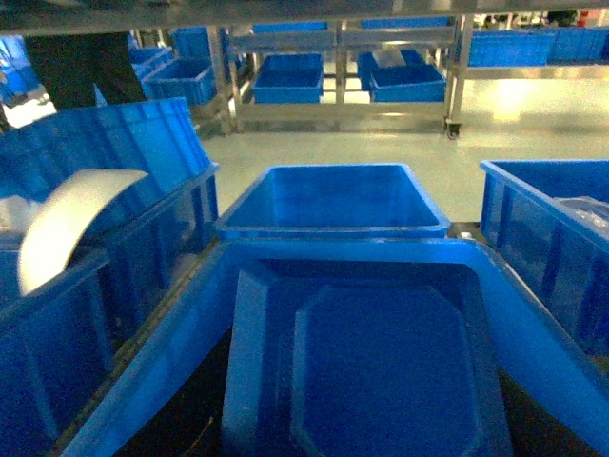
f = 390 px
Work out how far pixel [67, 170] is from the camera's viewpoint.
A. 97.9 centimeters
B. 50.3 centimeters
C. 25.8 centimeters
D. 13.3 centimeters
B. 50.3 centimeters
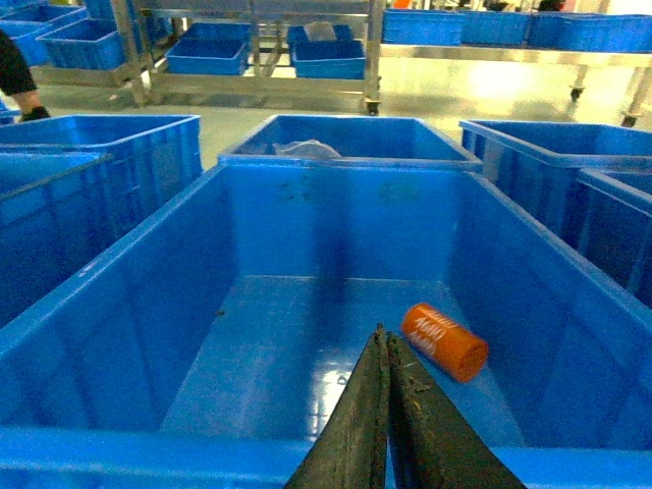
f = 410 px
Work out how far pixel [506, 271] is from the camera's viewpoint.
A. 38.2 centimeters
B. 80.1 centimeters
A. 38.2 centimeters
